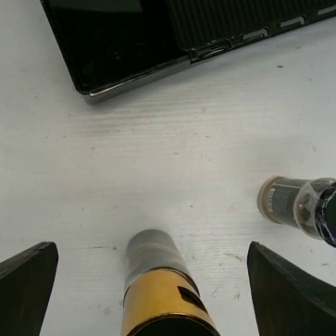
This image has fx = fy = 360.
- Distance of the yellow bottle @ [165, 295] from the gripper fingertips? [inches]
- Approximately 0.7 inches.
